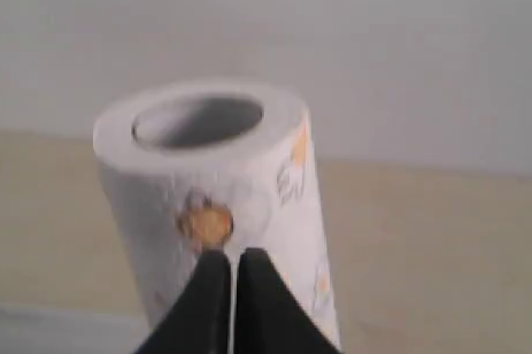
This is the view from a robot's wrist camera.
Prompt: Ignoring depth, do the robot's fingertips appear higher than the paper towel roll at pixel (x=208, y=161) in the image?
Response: no

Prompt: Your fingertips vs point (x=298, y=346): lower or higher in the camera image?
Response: higher

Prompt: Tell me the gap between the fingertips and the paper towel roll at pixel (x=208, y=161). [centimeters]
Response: 6.5

